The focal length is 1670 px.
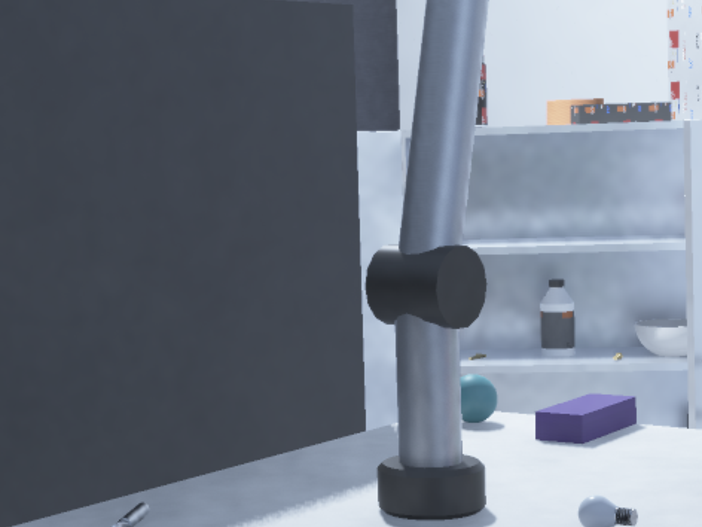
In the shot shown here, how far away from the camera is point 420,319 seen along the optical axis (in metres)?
1.185

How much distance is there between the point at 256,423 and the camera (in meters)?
1.599

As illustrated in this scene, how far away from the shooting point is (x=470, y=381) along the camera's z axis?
1.558 meters

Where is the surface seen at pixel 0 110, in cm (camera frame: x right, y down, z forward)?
(-28.1, -12.2, 132.9)

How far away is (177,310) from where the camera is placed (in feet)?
4.936

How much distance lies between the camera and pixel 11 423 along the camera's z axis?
4.411 ft

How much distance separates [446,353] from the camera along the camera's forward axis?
1191mm

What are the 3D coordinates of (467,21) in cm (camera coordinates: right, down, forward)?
(8.4, -17.3, 120.3)

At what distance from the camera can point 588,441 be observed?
1.464m

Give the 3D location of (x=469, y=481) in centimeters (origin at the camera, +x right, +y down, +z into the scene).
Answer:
(8.3, 15.4, 118.7)

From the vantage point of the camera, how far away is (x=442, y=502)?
3.868 feet

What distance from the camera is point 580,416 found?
1.454 m
